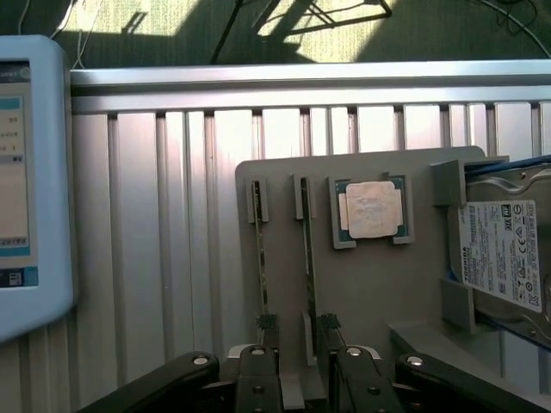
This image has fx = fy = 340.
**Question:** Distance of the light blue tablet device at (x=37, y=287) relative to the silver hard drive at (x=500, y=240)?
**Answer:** 12.3 inches

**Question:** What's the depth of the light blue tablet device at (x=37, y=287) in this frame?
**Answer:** 9.4 inches

